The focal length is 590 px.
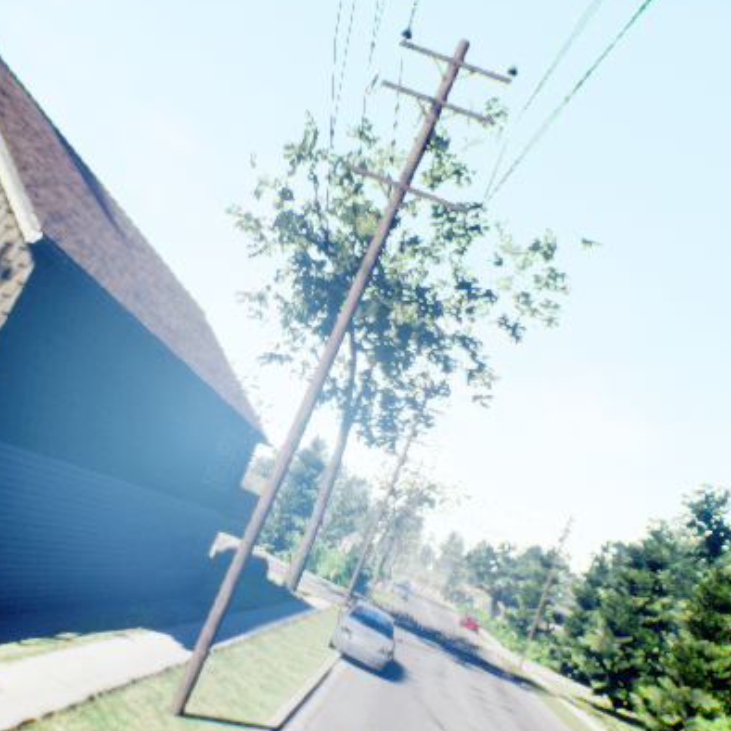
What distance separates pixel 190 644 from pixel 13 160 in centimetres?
979

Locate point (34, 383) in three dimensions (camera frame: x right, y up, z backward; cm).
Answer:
(-626, -35, -1059)

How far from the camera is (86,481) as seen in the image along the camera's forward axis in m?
13.1

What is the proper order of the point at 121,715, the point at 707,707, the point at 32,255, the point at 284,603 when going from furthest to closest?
the point at 707,707, the point at 284,603, the point at 32,255, the point at 121,715

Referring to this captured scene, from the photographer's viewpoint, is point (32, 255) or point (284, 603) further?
point (284, 603)

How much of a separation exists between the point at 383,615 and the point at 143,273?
1345 centimetres

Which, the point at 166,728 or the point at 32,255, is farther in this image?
the point at 32,255

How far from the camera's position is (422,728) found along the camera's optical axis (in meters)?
13.6

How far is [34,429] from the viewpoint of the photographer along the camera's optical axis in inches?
430

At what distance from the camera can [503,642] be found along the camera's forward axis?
2436 inches

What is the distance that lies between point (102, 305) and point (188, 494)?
9.03m

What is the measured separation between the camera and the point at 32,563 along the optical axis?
39.5 ft

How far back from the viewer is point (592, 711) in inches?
1377

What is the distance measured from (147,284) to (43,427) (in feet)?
20.5

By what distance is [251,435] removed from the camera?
904 inches

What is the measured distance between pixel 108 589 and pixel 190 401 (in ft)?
19.1

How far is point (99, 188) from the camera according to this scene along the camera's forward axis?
1734 cm

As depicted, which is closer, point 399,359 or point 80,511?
point 80,511

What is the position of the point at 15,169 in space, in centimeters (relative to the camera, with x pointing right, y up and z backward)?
(-601, 331, -992)

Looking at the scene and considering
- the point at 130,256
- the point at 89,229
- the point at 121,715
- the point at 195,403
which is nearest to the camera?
the point at 121,715

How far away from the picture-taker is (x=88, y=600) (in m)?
14.7

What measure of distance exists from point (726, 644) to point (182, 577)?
26.3m

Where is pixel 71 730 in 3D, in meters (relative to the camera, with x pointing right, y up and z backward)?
(-3.36, -4.16, -6.08)
